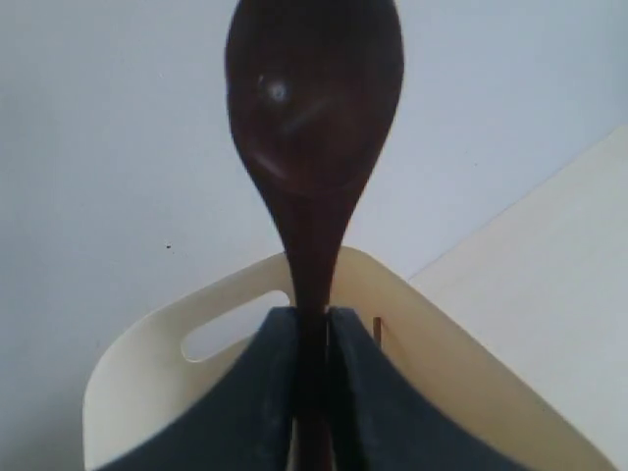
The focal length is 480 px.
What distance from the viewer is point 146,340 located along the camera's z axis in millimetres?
289

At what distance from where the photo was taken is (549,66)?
19.57 inches

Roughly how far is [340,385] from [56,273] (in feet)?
0.78

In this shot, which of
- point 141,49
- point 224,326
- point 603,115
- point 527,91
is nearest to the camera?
point 141,49

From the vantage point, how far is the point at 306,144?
0.10 metres

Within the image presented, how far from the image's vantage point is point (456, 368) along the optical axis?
0.25 m

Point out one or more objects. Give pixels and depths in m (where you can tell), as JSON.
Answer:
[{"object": "cream bin", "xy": [461, 373], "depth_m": 0.246}, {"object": "brown wooden spoon", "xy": [315, 118]}]

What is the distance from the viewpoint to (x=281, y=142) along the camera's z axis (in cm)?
9.6

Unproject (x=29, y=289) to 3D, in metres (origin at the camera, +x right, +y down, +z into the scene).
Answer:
(-0.159, 0.043, 0.274)

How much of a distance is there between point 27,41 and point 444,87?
1.019ft

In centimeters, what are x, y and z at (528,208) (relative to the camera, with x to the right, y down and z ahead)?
(23.7, -0.6, 53.5)

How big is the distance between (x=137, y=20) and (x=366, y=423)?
0.25 m

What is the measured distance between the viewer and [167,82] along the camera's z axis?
279 mm

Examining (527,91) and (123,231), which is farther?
(527,91)

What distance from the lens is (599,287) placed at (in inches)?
16.59

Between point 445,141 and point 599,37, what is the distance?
0.25 m

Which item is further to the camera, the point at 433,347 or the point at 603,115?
the point at 603,115

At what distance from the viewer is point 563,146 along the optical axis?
1.867ft
